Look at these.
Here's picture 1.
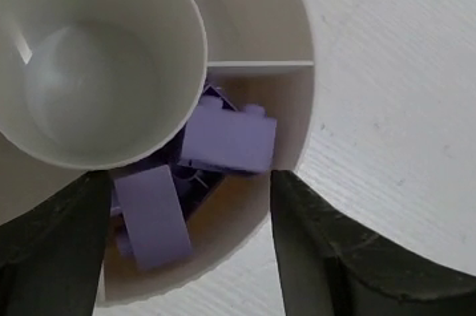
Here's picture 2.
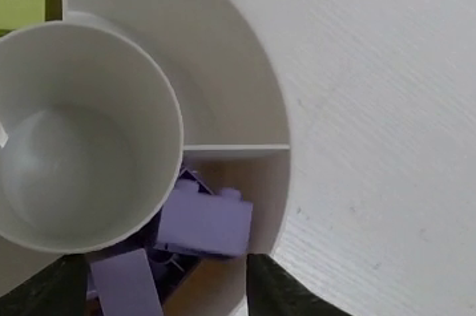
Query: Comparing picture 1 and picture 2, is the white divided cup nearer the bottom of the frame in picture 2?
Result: yes
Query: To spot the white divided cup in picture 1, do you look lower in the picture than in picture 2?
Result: no
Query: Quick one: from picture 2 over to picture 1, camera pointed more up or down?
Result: down
